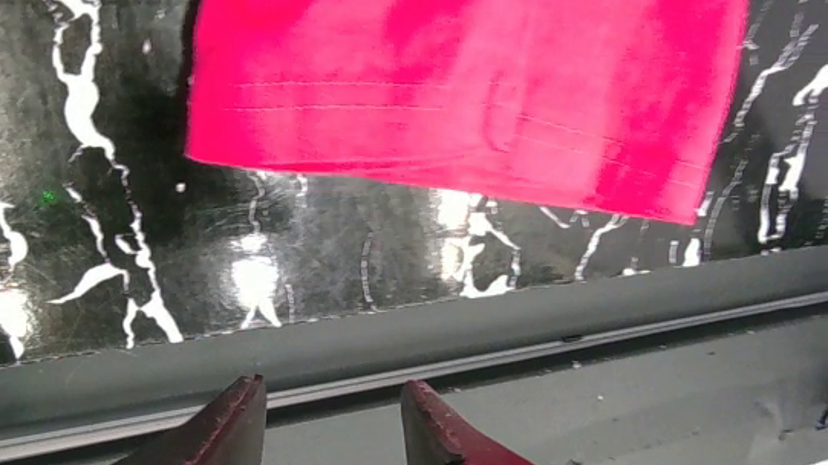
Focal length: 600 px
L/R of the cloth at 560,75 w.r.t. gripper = right
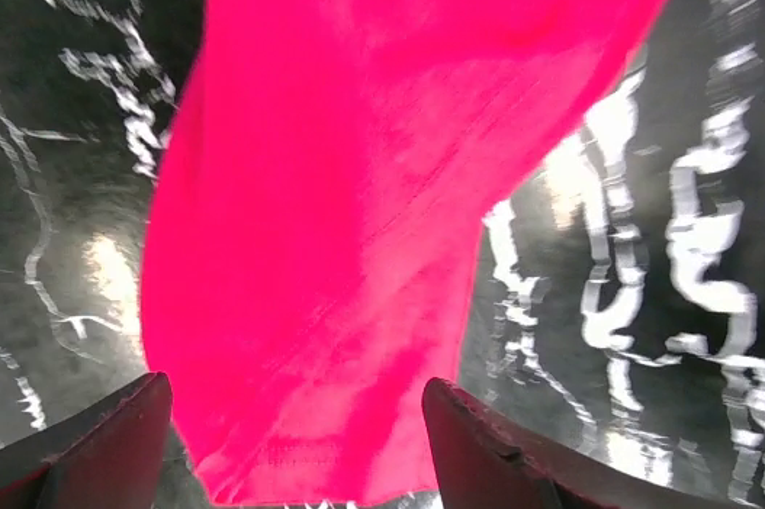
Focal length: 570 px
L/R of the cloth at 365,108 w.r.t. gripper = right
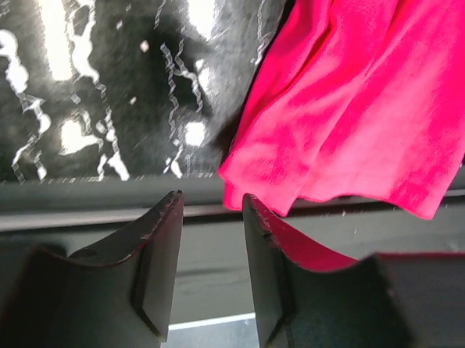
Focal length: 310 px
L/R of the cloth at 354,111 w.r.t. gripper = right
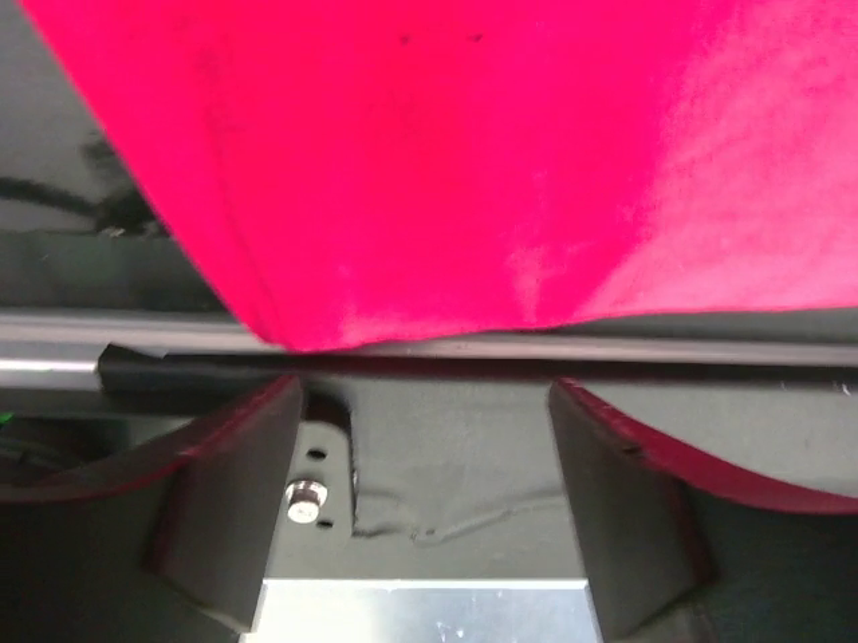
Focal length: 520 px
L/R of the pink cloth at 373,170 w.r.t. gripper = left
